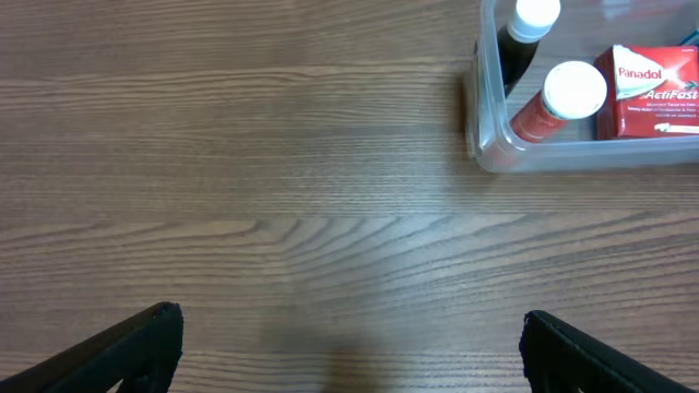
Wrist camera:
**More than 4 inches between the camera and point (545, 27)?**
Yes

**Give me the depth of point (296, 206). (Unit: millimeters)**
Estimated at 340 millimeters.

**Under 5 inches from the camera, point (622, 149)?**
No

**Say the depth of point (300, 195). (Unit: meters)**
I'd estimate 0.342 meters.

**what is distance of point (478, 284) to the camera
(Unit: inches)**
12.5 inches from the camera.

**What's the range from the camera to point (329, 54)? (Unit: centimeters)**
It's 36.8 centimeters away.

